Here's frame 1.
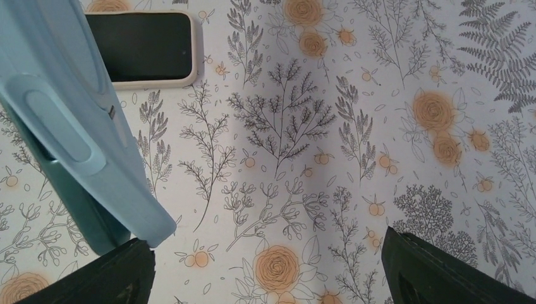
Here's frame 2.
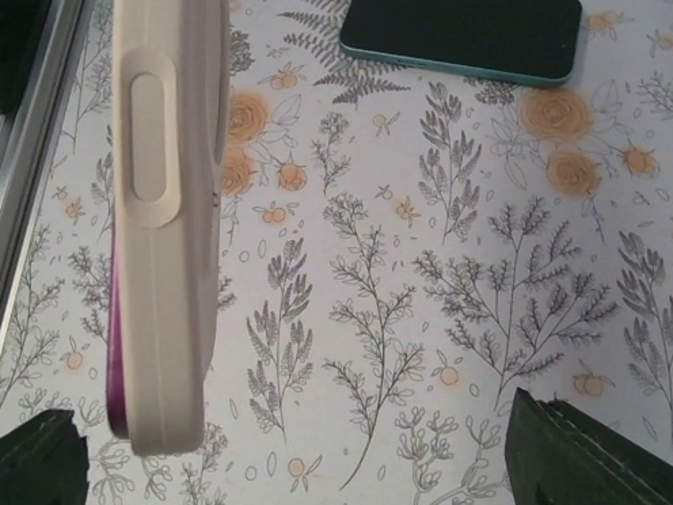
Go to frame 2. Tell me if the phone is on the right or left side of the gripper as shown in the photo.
right
